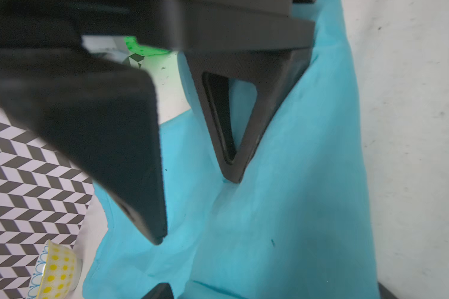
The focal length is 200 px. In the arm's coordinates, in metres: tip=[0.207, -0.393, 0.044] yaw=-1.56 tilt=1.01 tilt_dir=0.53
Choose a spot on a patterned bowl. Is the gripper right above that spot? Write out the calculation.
Patterned bowl: at (54, 278)
Going straight down, the gripper lands at: (283, 275)
Error right in the image ≈ -0.423 m
Error up in the image ≈ -0.028 m
Image right, in the arm's axes = (cos(yaw), sin(yaw)) = (cos(-1.56), sin(-1.56)) = (0.011, -1.000)
Image up, in the arm's axes = (-sin(yaw), cos(yaw)) = (1.000, 0.011)
Move = error right * image right + error up * image up = -0.423 * (0.011, -1.000) + (-0.028) * (1.000, 0.011) = (-0.033, 0.423) m
Goal = tip + move = (0.207, -0.393) + (-0.033, 0.423) = (0.174, 0.030) m
Length of the move = sqrt((-0.033)^2 + 0.423^2) = 0.424 m
Lined up (within 0.02 m)? 0.424 >= 0.02, so no
